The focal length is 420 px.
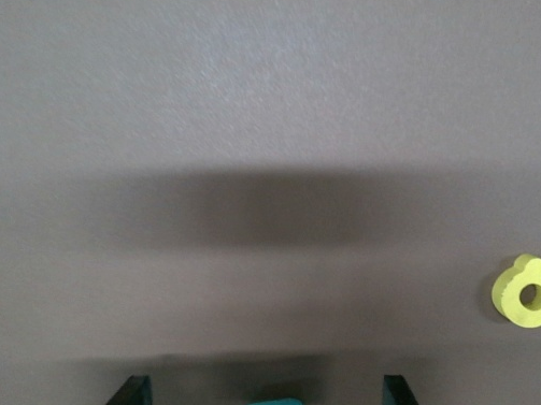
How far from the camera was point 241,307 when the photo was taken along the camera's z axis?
6.36 inches

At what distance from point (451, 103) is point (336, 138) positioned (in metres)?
0.043

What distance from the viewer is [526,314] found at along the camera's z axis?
0.152 meters

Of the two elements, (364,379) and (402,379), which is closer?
(402,379)

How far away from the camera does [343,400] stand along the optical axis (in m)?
0.166

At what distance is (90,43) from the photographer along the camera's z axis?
150 mm

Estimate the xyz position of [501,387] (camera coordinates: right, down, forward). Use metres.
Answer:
(0.097, 0.077, 0.164)

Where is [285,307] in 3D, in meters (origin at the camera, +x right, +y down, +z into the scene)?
(0.006, 0.041, 0.161)

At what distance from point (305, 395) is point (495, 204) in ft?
0.351

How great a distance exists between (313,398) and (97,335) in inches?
3.56

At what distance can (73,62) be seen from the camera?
0.151 meters

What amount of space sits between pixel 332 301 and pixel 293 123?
0.229 ft

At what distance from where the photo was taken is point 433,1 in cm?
14.5

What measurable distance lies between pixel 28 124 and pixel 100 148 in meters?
0.026

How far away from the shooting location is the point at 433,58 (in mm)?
147

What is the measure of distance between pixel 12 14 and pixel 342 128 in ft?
0.390

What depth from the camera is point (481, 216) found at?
15.4 cm

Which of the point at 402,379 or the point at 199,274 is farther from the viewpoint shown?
the point at 199,274

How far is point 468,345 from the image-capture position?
0.530 feet

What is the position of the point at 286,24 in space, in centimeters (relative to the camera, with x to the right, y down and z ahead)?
(0.6, -6.1, 14.7)
